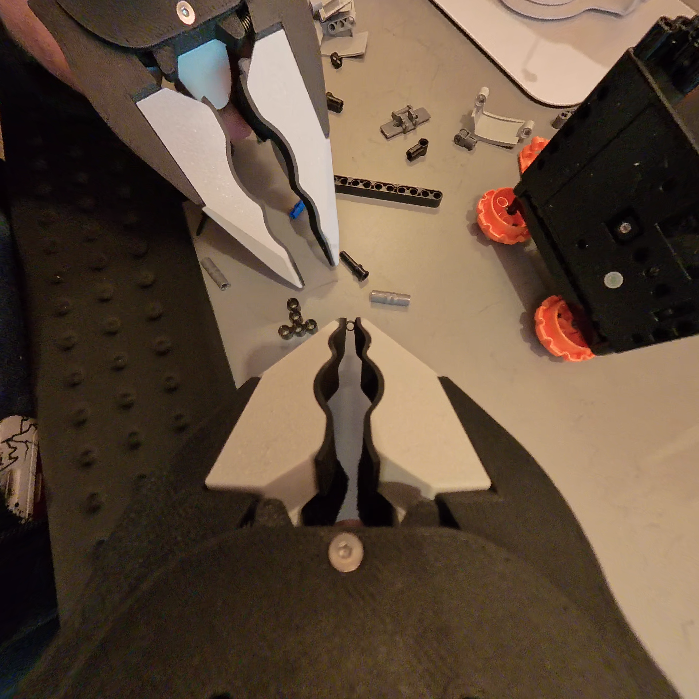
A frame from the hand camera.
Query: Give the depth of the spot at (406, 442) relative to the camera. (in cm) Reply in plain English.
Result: The spot at (406, 442) has a depth from the camera of 7.3 centimetres.
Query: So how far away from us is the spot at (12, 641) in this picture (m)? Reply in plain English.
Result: The range from the camera to the spot at (12, 641) is 0.125 metres.
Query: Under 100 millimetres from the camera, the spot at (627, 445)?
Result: no
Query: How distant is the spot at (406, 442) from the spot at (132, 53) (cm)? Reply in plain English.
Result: A straight line from the spot at (132, 53) to the spot at (406, 442) would be 16.7 centimetres long.
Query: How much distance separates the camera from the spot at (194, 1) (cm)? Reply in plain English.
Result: The z-distance from the camera to the spot at (194, 1) is 10.6 centimetres.
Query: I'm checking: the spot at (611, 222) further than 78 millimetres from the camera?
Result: yes
